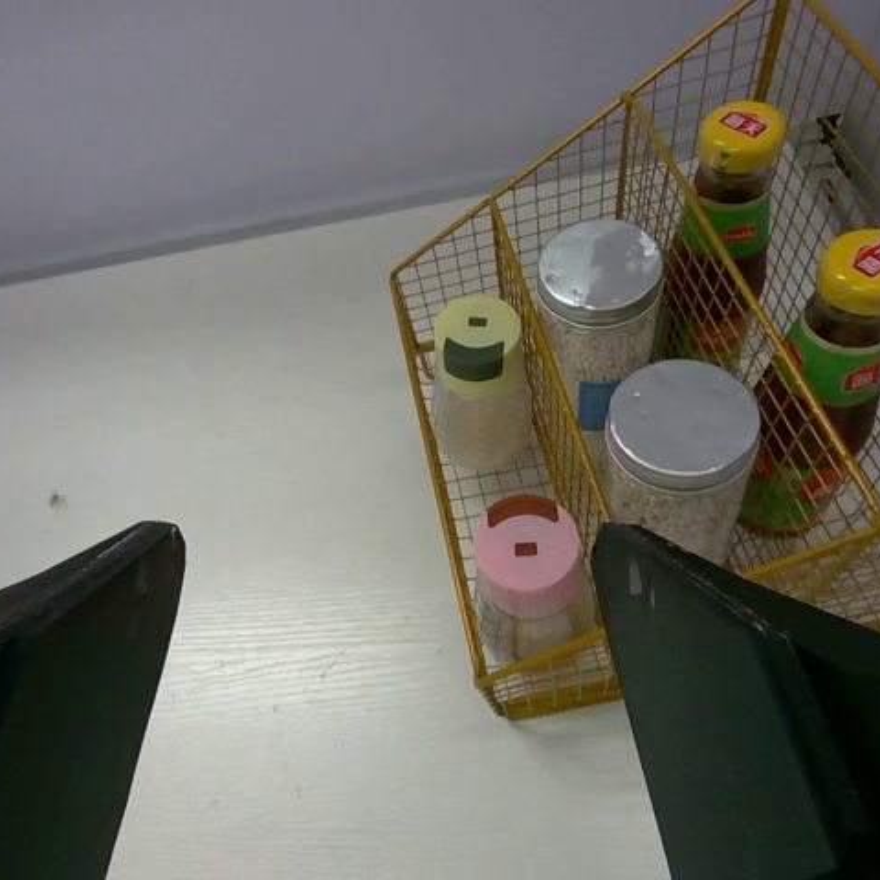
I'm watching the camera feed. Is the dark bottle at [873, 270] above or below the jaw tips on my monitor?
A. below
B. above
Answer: B
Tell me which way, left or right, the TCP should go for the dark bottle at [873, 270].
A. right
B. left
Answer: A
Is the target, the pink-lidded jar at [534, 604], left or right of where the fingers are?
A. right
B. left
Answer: A
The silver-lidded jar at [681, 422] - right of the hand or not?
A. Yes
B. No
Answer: A
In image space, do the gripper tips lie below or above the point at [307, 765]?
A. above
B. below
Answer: A
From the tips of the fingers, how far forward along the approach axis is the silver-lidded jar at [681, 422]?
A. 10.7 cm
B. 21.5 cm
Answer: A
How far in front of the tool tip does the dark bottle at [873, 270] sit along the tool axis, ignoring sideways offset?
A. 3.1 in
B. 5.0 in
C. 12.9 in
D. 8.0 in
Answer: B
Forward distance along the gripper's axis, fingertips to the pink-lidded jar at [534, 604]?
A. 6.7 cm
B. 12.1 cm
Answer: A
